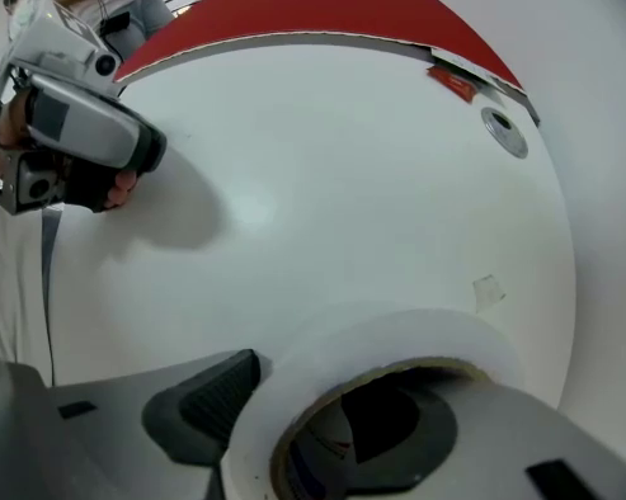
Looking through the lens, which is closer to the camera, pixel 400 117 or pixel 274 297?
pixel 274 297

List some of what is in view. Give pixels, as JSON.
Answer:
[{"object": "red floor", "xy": [319, 3]}, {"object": "round fitting", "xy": [506, 130]}, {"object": "small clear scrap", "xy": [485, 291]}]

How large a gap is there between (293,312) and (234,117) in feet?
0.544

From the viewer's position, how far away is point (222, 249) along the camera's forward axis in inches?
4.59

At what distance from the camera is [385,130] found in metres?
0.136

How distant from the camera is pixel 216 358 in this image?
103 millimetres

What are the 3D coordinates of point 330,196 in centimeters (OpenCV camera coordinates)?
(1.2, -3.5, 12.4)

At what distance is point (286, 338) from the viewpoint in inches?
4.13

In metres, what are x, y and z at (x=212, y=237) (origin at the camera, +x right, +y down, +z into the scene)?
(-0.067, -0.009, 0.118)

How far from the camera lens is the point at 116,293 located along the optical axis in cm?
10.9

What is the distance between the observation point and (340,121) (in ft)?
0.450

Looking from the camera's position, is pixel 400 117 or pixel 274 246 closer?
pixel 274 246

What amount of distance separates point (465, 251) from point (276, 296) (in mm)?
129

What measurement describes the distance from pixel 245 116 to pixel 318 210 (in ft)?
0.358

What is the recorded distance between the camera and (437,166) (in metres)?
0.129

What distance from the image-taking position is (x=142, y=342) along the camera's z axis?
0.102m

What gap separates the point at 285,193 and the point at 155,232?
104mm
